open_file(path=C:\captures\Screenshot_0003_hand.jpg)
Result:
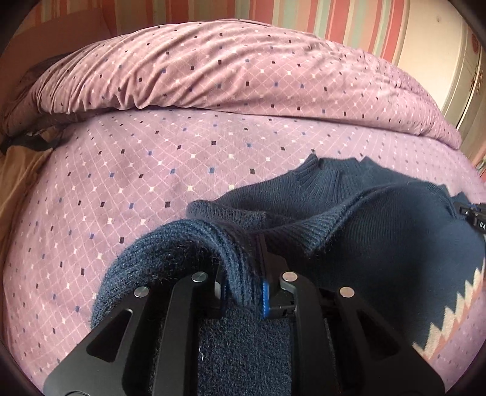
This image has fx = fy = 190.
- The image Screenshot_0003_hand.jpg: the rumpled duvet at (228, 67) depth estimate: 277 mm.
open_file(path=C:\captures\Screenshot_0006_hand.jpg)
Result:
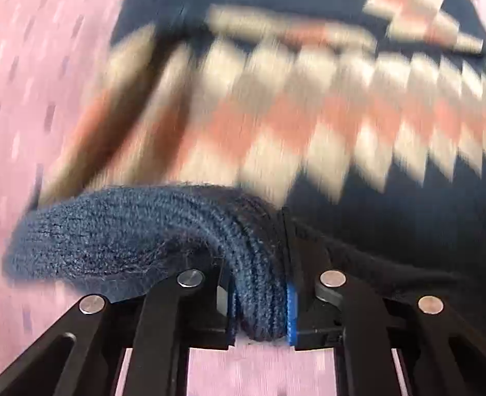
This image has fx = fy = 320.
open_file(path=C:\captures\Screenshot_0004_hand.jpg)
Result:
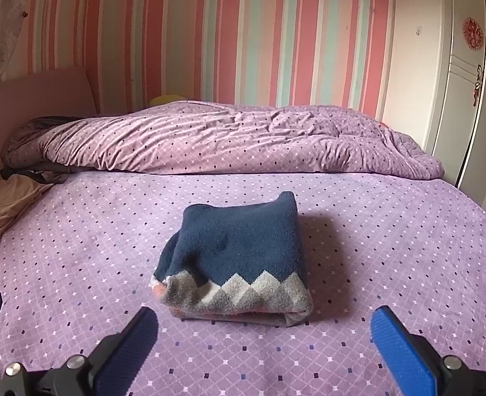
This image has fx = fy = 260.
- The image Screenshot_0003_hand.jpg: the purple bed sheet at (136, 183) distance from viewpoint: 229 mm.
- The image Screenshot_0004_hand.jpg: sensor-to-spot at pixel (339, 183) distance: 873 mm.
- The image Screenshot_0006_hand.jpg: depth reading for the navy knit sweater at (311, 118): 232 mm.
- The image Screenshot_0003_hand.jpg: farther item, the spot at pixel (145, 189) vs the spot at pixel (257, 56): The spot at pixel (257, 56).
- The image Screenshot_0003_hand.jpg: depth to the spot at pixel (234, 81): 289 mm.
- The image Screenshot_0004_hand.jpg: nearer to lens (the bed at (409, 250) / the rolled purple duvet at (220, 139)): The bed.
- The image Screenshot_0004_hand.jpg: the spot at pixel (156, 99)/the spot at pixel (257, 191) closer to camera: The spot at pixel (257, 191).
